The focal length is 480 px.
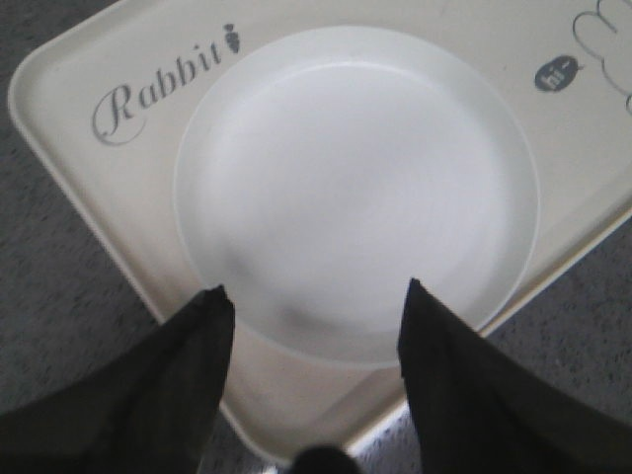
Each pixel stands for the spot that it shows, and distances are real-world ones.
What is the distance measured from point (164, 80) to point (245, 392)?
6.85 inches

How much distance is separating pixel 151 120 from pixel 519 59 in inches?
8.48

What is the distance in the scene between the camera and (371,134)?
270 millimetres

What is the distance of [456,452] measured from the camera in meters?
0.088

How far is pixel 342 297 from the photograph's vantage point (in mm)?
247

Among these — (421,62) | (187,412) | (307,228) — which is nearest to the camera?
(187,412)

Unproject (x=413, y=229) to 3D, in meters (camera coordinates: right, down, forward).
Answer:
(0.051, 0.008, 0.257)

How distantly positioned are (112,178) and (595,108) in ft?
0.900

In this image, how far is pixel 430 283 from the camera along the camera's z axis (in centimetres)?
25.0

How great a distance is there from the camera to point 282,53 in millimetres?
278

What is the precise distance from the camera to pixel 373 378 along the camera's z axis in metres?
0.240

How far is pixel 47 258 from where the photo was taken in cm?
25.0

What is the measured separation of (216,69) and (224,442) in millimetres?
197

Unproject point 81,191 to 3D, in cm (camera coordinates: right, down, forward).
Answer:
(-12.2, -1.2, 25.4)

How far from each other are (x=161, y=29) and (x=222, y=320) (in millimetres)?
223

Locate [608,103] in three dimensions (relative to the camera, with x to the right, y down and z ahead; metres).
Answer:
(0.169, -0.065, 0.282)

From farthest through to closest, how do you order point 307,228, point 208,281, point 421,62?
1. point 421,62
2. point 307,228
3. point 208,281

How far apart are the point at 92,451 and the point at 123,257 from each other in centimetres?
19.6

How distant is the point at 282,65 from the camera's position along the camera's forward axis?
0.909ft

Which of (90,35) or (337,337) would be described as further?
(90,35)

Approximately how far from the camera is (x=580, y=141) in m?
0.276

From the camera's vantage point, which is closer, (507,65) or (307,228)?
(307,228)
